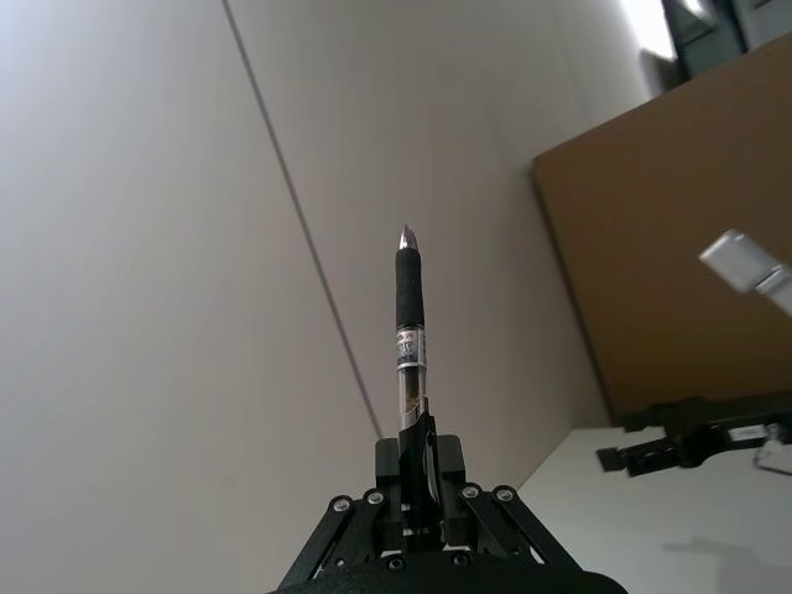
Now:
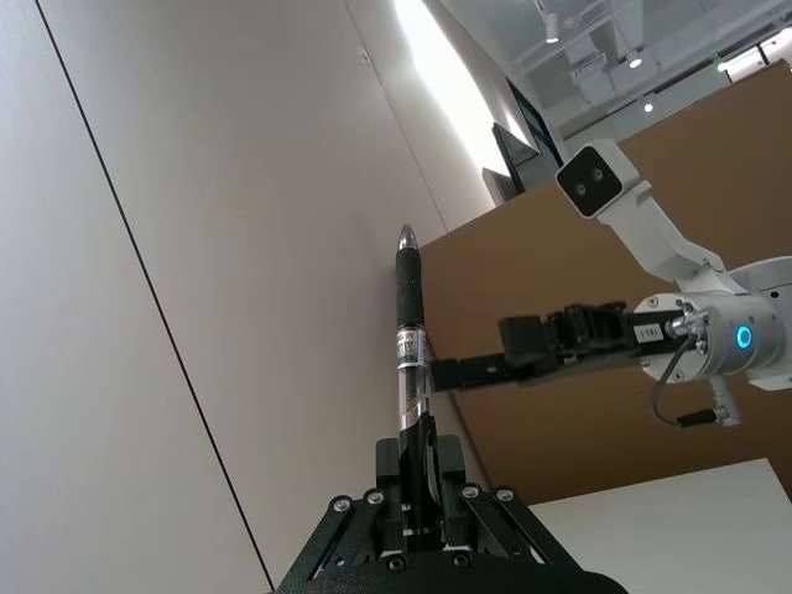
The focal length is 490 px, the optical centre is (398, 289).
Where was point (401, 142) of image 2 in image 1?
[547, 21]
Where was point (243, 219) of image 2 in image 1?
[375, 111]
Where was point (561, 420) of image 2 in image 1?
[702, 342]
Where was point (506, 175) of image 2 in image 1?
[670, 57]
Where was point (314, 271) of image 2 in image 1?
[445, 168]
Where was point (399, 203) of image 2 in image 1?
[539, 93]
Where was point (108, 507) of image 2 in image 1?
[257, 376]
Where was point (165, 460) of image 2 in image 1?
[303, 342]
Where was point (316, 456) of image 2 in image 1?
[438, 351]
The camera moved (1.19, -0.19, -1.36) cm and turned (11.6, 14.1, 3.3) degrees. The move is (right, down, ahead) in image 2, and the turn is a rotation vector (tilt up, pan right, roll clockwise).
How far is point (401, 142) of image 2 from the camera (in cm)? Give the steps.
Match in image 1: (547, 21)
Lens distortion: small
With the camera's turn undone = (547, 21) rotated by (-11.6, -14.1, -3.3) degrees = (404, 142)
Parallax in x = 404 - 401 = 3 px, too small to triangulate
Depth by eye ≈ 137.4 cm
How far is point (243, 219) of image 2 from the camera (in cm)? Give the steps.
Match in image 1: (375, 111)
Lens distortion: small
With the camera's turn undone = (375, 111) rotated by (-11.6, -14.1, -3.3) degrees = (247, 217)
Parallax in x = 247 - 243 = 4 px, too small to triangulate
Depth by eye ≈ 72.6 cm
